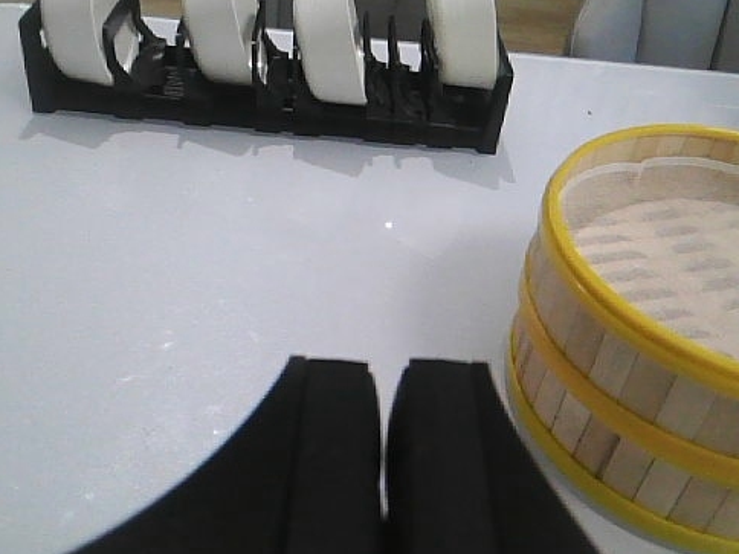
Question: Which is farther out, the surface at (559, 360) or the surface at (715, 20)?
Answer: The surface at (715, 20)

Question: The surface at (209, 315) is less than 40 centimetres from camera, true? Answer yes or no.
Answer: No

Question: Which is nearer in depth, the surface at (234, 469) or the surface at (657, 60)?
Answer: The surface at (234, 469)

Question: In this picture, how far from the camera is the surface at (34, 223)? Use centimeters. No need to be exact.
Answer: 53 centimetres

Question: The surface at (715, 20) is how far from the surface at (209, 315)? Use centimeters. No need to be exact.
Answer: 87 centimetres

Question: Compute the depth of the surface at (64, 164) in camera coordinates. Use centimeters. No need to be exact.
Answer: 59 centimetres

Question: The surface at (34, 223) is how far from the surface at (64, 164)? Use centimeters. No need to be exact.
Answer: 8 centimetres

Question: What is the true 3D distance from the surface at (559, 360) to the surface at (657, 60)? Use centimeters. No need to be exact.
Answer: 76 centimetres

